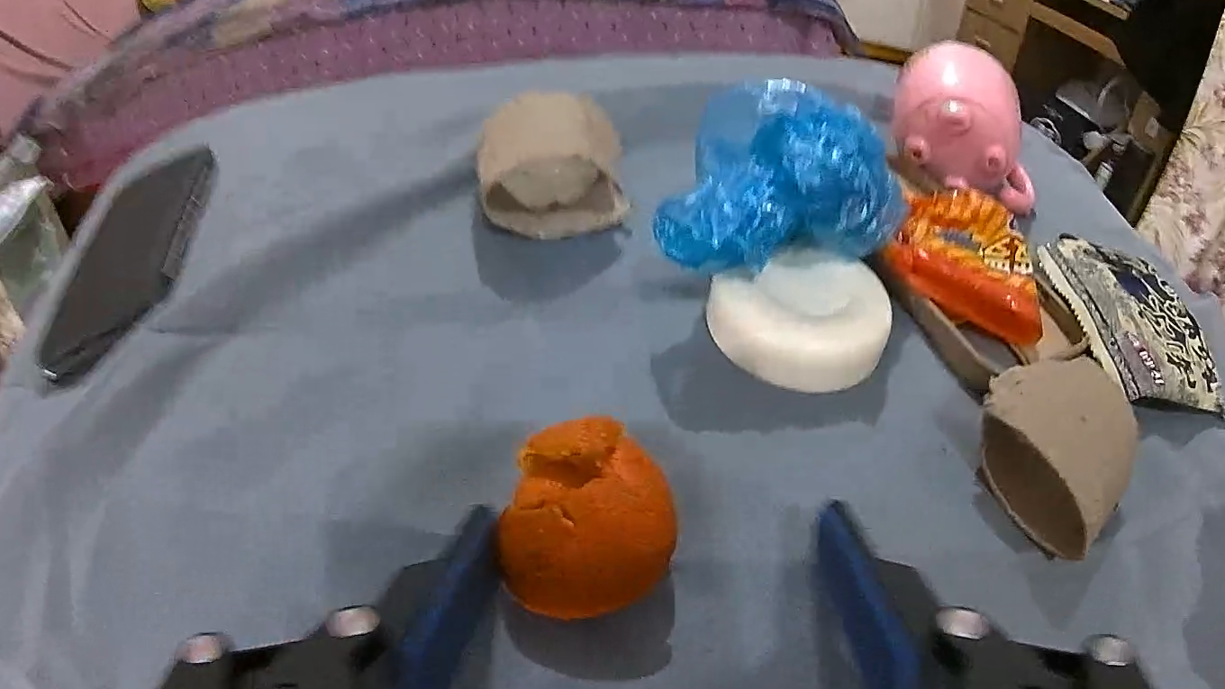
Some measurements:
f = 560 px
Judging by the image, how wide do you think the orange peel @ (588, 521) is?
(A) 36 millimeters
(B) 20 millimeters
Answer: A
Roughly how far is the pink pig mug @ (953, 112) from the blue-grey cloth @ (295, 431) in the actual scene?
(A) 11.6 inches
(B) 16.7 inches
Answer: A
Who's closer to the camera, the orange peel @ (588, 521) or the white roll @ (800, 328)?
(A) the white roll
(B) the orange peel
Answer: B
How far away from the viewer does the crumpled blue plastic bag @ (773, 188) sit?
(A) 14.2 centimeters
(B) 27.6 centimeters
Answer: A
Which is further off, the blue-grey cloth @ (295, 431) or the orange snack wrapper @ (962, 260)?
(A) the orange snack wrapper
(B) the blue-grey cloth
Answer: A
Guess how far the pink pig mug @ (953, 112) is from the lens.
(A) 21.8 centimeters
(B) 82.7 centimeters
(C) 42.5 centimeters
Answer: A
